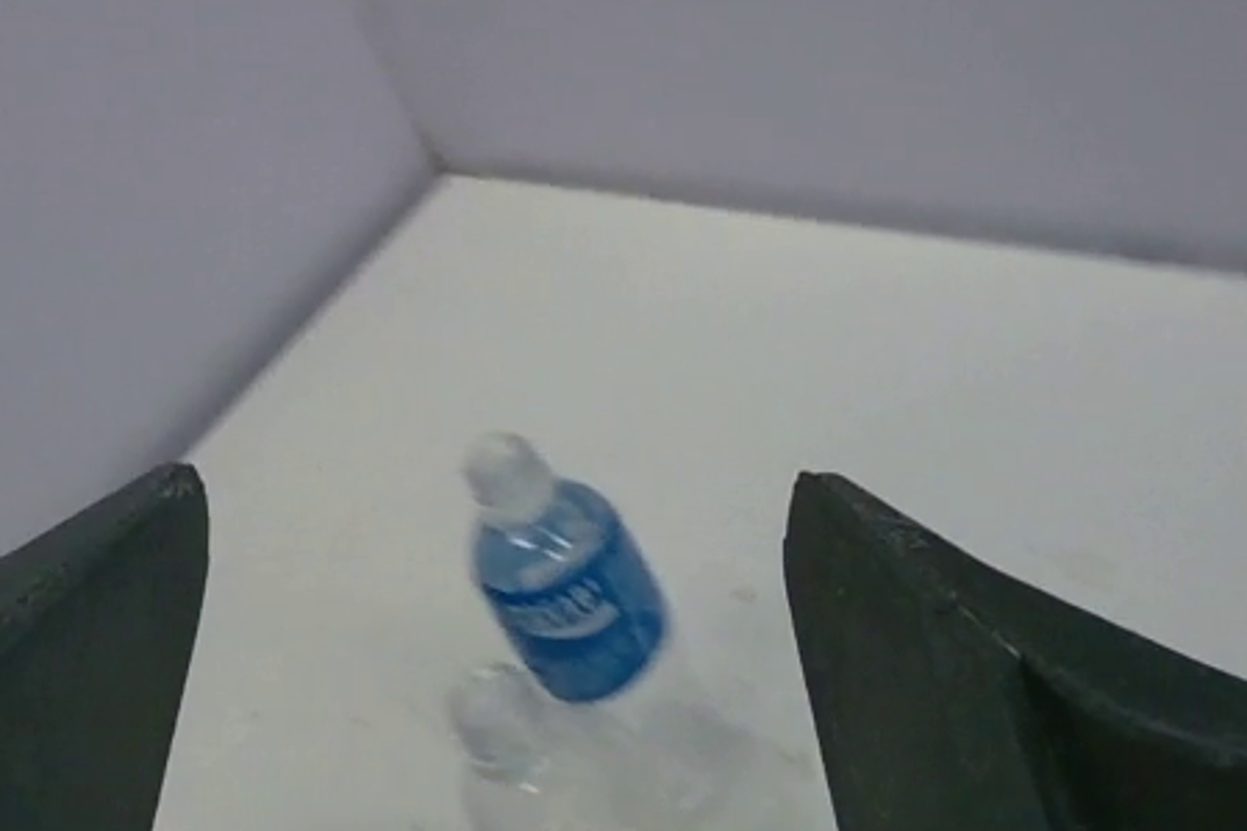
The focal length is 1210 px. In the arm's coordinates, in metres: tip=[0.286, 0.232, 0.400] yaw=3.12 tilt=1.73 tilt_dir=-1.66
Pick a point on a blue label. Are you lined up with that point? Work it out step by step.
Blue label: at (590, 618)
Where the gripper would land, going straight down: below the picture
Gap right in the picture ≈ -0.070 m
Gap up in the picture ≈ 0.179 m
Picture right, in the arm's axes = (cos(yaw), sin(yaw)) = (cos(3.12), sin(3.12)) = (-1.000, 0.022)
Picture up, in the arm's axes = (-sin(yaw), cos(yaw)) = (-0.022, -1.000)
Move = gap right * picture right + gap up * picture up = -0.070 * (-1.000, 0.022) + 0.179 * (-0.022, -1.000) = (0.066, -0.181) m
Target = tip + move = (0.286, 0.232) + (0.066, -0.181) = (0.352, 0.051) m
Length of the move = sqrt(0.066^2 + (-0.181)^2) = 0.193 m
Lined up (within 0.02 m)? 0.193 >= 0.02, so no
